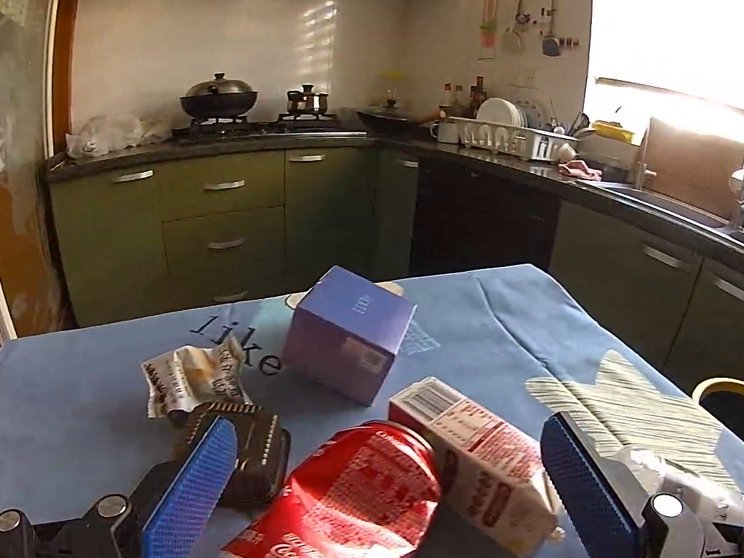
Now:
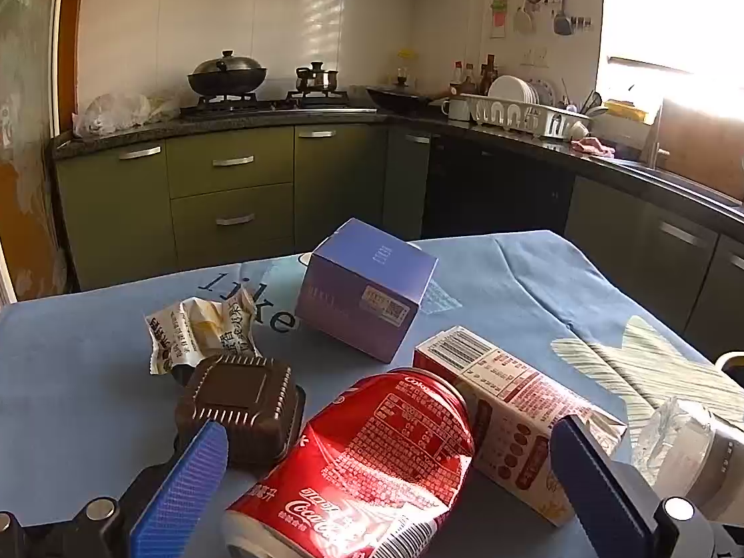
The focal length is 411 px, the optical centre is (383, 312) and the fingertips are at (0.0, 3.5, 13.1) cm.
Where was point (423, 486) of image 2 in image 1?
[392, 528]
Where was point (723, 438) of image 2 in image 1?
[672, 482]
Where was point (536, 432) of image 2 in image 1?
[498, 479]
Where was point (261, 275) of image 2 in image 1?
[250, 319]
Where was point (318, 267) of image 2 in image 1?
[302, 317]
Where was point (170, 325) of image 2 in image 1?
[165, 372]
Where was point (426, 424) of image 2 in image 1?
[395, 474]
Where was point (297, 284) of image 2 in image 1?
[284, 327]
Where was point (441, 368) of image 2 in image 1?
[412, 420]
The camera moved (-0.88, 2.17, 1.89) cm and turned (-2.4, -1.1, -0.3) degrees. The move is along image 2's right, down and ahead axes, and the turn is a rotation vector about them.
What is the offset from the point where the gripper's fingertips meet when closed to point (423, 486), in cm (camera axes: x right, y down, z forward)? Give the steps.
In image 1: (392, 528)
Lens distortion: too large to triangulate
Depth by eye ≈ 14.8 cm
Right of the camera ≈ 1.5 cm
Down from the camera ≈ 6.7 cm
Offset = (right, down, depth) - fingertips = (1.5, 6.7, 14.8) - (0.0, 3.5, 13.1) = (1.5, 3.2, 1.7) cm
Would closing now pinch that exact spot? no
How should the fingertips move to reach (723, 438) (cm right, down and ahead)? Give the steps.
In image 1: (672, 482)
Lens distortion: too large to triangulate
Depth by eye ≈ 14.1 cm
Right of the camera ≈ 16.6 cm
Down from the camera ≈ 6.2 cm
Offset = (right, down, depth) - fingertips = (16.6, 6.2, 14.1) - (0.0, 3.5, 13.1) = (16.6, 2.7, 1.0) cm
Would closing now pinch that exact spot? no
